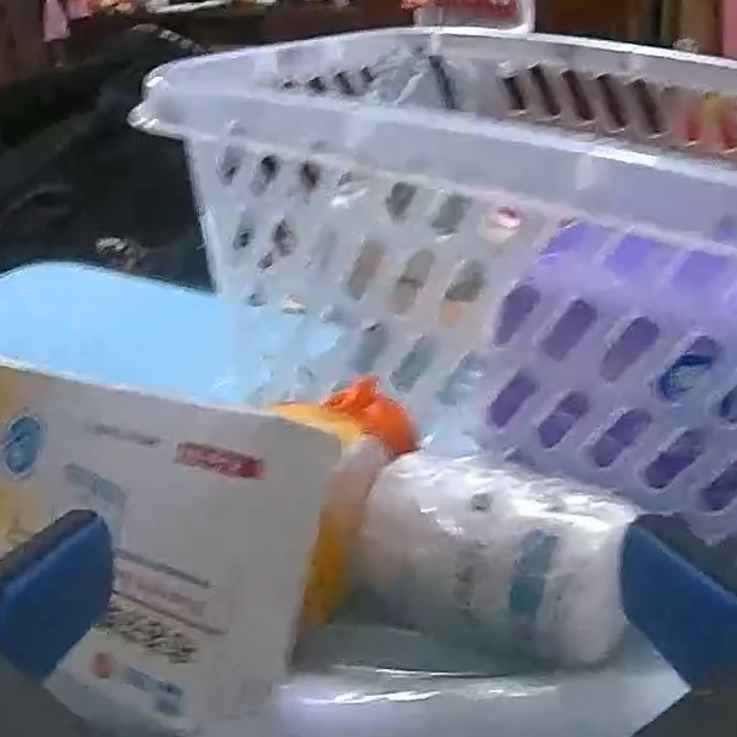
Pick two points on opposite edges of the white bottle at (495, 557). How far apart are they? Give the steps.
Physical size ≈ 4.5 cm
Endpoints: (474, 643), (518, 471)
Apparent size = √((518 − 474)² + (643 − 471)²) = 178 px
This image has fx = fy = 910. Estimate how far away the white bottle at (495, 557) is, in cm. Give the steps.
Depth = focal length × physical size ÷ apparent size = 910 × 4.5 ÷ 178 = 23.0 cm
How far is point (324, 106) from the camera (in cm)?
23.1
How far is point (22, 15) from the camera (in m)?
2.83
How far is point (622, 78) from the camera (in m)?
0.36
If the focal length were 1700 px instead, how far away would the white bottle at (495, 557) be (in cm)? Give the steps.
Depth = focal length × physical size ÷ apparent size = 1700 × 4.5 ÷ 178 = 43.0 cm
